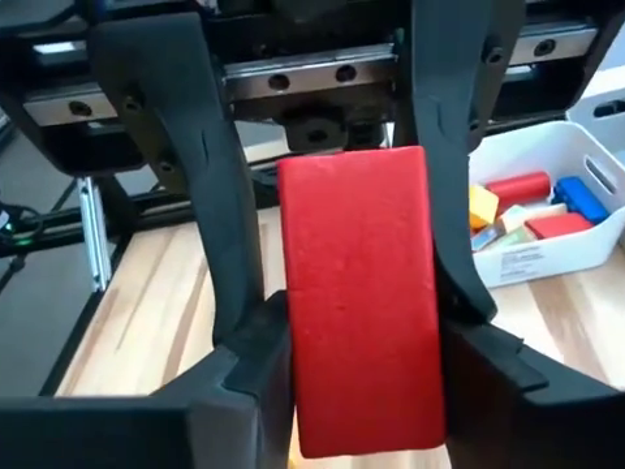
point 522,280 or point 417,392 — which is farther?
point 522,280

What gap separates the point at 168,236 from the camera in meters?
0.61

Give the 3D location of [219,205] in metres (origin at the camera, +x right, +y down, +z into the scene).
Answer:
(-0.021, -0.007, 0.095)

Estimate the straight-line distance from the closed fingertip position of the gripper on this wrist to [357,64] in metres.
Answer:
0.07

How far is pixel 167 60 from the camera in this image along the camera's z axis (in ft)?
0.32

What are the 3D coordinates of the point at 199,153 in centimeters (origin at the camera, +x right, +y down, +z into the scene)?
(-2.6, -1.9, 9.9)

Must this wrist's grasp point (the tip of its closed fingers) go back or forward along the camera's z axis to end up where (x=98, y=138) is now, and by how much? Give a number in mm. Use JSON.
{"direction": "forward", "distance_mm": 29}

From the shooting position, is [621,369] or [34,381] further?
[34,381]

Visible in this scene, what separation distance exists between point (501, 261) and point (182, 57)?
0.34 m

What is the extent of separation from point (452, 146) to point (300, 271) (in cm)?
4.6

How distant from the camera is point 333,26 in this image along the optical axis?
11.2 centimetres

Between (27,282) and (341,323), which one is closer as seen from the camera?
(341,323)

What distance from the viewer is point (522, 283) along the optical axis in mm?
399

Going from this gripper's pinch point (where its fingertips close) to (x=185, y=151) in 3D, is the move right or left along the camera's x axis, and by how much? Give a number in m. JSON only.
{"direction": "left", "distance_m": 0.042}

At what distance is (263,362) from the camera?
0.225 feet

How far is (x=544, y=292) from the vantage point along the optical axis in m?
0.39

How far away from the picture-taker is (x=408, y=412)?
8.2 cm

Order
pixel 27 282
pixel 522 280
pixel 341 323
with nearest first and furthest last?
1. pixel 341 323
2. pixel 522 280
3. pixel 27 282

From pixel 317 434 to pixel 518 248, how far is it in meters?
0.34

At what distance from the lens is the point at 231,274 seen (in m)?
0.09

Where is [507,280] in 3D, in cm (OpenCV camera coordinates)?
(18.4, 4.4, 39.4)

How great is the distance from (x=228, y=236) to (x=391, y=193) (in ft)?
0.12

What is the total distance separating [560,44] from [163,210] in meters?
0.59

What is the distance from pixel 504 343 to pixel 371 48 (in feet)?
0.28

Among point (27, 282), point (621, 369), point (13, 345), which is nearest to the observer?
point (621, 369)

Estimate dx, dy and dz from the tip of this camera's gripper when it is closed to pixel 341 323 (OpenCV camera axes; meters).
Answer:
(-0.007, -0.002, -0.027)

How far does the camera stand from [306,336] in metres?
0.08
